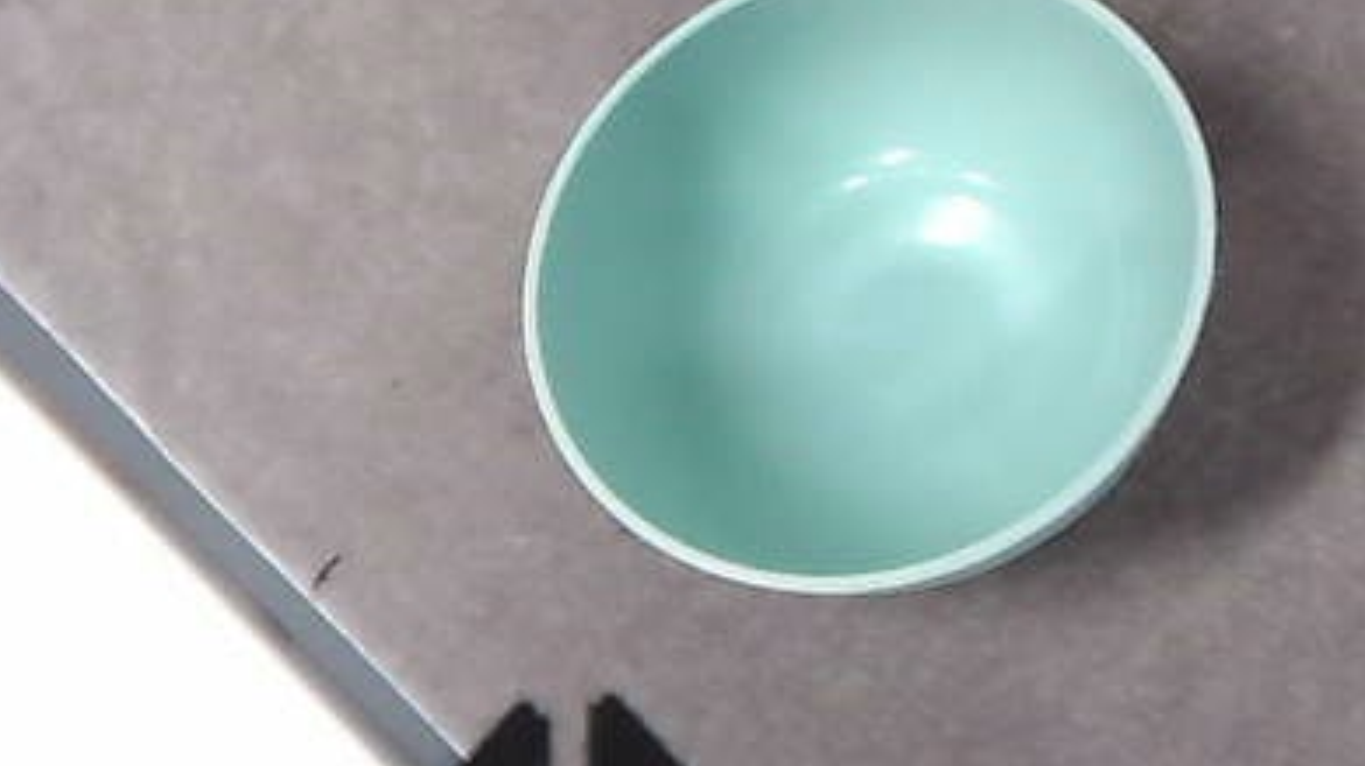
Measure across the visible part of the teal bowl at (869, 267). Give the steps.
True span ≈ 12.1 cm
Edge pixels: (526, 271), (1216, 271)
Span in the image = 1216 − 526 = 690 px
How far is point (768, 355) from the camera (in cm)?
32.7
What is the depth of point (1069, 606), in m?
0.29
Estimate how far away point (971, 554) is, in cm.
24.6
